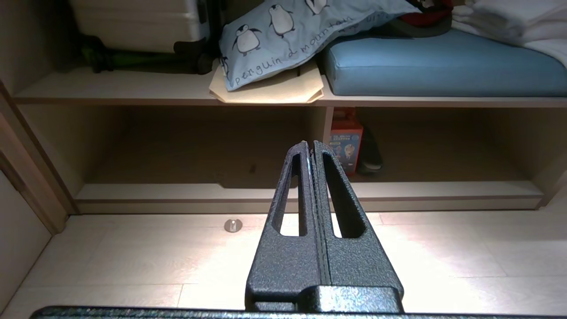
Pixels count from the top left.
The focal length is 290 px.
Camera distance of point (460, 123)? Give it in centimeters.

roughly 133.6 centimeters

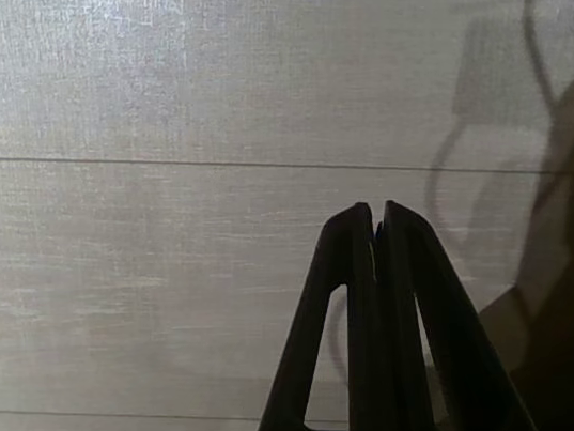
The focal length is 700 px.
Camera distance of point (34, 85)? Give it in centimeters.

roughly 43.2 centimeters

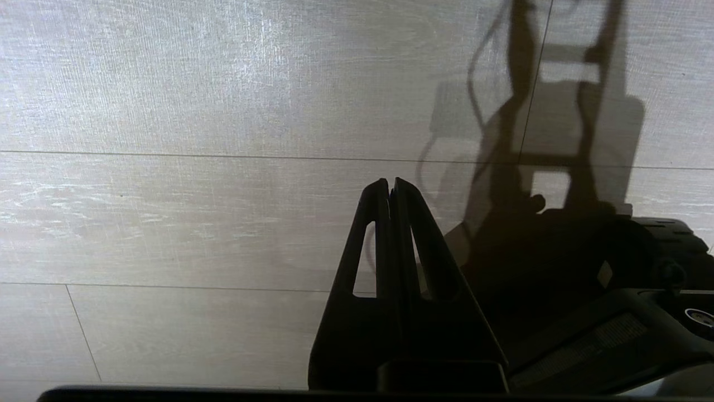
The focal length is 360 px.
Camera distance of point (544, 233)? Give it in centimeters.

roughly 47.5 centimeters

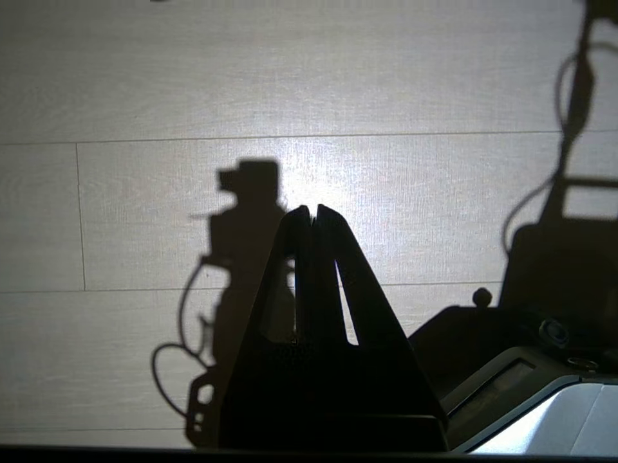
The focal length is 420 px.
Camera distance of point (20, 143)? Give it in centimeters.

roughly 51.8 centimeters

